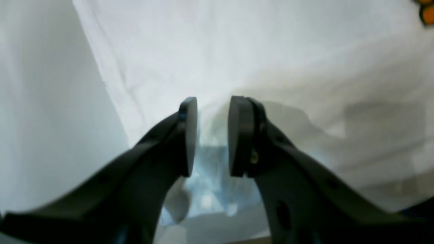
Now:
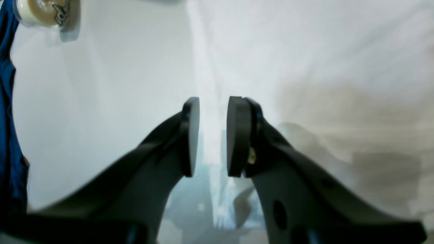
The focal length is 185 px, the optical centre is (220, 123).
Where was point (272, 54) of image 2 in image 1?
out of view
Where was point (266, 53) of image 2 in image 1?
out of view
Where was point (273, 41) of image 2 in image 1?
out of view
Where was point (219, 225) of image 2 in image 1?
hidden
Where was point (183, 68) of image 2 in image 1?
[76, 15]
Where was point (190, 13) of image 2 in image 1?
out of view
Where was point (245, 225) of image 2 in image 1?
[189, 181]
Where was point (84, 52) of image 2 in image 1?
out of view
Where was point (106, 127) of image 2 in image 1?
[23, 114]
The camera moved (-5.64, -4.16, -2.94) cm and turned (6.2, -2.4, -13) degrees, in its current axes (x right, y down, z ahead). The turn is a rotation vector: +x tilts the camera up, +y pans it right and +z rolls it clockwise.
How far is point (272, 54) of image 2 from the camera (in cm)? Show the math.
In image 1: out of view, so can't triangulate
Estimated depth ≈ 17.4 cm
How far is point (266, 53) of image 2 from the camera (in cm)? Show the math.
In image 1: out of view, so can't triangulate
Estimated depth ≈ 17.6 cm
